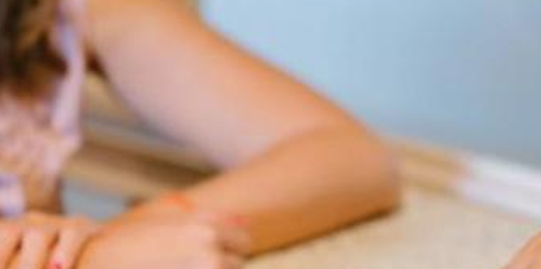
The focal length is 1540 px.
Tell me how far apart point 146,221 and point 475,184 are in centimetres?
45

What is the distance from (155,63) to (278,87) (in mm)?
125

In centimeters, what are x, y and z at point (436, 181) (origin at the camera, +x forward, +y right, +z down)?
(167, 18, 5)

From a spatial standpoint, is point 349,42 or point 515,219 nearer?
point 515,219

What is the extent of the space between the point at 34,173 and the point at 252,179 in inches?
8.4

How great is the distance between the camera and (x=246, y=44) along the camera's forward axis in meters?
2.00

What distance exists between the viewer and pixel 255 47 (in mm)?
1994

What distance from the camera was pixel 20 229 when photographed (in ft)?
4.10

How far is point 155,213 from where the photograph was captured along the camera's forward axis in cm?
135

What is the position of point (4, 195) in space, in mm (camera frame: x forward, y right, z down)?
(1450, -248, 57)

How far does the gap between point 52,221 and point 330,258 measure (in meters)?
0.28

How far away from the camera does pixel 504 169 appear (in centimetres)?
162

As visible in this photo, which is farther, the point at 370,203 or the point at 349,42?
the point at 349,42

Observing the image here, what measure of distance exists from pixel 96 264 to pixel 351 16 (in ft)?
2.26

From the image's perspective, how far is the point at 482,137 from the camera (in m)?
1.68

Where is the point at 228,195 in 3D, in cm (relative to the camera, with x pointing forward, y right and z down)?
(141, -4, 6)

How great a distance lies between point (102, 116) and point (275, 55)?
0.25 m

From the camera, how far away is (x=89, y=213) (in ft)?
6.54

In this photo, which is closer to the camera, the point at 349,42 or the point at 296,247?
the point at 296,247

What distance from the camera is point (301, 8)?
1911 millimetres

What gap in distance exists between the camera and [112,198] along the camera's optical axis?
1.91 m
